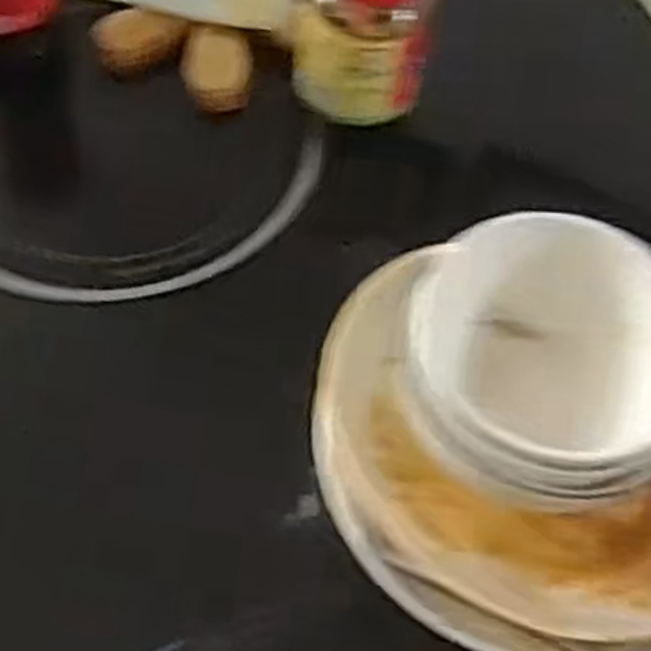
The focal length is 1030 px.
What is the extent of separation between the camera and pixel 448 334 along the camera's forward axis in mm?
457

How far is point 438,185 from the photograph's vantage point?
39.25 inches

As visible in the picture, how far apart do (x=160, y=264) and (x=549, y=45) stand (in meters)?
0.467

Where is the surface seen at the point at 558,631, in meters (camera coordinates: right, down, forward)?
(0.095, 0.125, 0.453)

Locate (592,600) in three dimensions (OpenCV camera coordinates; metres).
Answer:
(0.112, 0.115, 0.463)

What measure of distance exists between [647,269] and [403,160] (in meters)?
0.563

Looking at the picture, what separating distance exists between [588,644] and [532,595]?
2.8cm

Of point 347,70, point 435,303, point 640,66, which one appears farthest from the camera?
point 640,66

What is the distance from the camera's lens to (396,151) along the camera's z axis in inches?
39.00

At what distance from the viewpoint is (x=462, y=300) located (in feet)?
1.519

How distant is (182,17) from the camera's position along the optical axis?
668mm

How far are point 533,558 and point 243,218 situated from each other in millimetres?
287

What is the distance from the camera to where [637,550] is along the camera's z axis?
49.6cm

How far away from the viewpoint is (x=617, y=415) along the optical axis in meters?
0.451

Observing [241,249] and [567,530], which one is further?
[241,249]

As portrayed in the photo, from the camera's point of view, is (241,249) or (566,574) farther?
(241,249)

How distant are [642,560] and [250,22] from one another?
0.395 m

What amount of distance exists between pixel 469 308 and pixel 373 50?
0.673 ft

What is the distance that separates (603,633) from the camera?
0.453 meters

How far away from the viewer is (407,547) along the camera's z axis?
476mm

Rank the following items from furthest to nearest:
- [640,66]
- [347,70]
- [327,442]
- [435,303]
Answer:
1. [640,66]
2. [347,70]
3. [327,442]
4. [435,303]

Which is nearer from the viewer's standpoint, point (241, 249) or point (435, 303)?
point (435, 303)

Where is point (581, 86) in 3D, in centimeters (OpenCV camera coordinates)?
(22.5, -21.2, 92.1)
